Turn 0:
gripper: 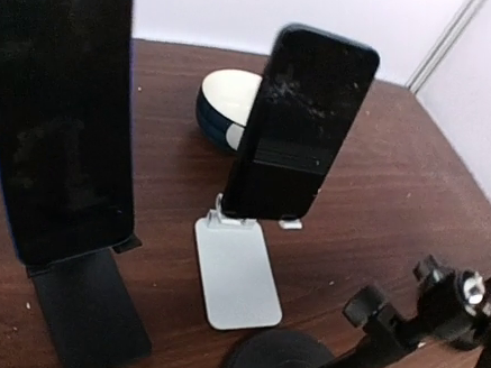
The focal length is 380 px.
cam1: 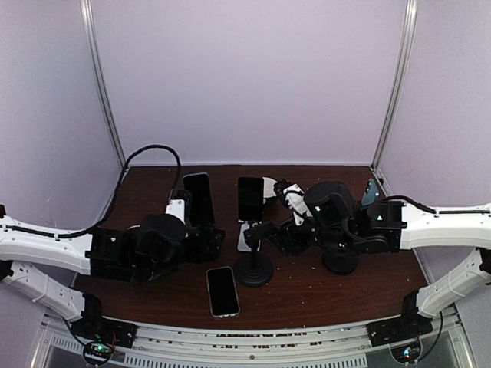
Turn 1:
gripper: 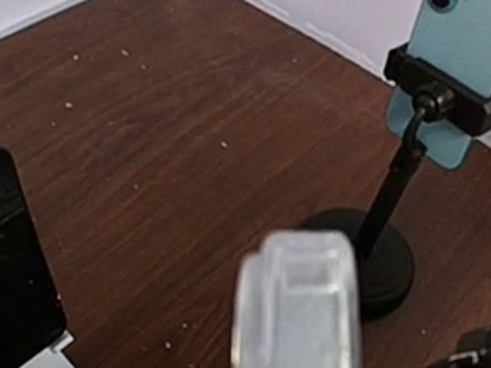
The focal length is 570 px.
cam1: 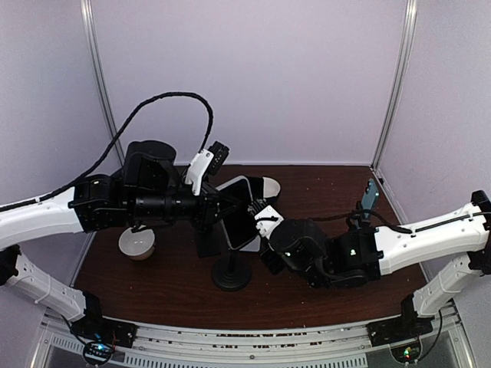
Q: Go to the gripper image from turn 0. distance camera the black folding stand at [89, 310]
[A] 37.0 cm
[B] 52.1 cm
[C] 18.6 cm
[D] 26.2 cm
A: D
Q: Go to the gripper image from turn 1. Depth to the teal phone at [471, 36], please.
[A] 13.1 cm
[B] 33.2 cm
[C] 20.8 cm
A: B
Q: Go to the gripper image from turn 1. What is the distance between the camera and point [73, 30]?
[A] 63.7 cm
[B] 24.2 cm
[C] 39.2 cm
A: A
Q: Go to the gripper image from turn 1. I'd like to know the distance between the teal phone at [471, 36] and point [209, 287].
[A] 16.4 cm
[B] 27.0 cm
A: B
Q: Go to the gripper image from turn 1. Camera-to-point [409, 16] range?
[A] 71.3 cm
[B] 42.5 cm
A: A
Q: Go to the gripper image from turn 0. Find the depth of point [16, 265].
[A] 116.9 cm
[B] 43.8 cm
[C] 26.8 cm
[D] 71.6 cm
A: C
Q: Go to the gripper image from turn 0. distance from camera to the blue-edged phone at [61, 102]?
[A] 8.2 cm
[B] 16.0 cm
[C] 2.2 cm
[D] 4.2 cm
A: B
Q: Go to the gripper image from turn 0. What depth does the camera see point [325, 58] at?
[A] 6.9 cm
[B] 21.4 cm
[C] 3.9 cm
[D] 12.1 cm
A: B
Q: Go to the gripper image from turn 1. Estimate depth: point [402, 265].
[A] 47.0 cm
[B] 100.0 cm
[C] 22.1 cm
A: A
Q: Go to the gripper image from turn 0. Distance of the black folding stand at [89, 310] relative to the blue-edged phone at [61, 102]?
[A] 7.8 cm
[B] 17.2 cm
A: B
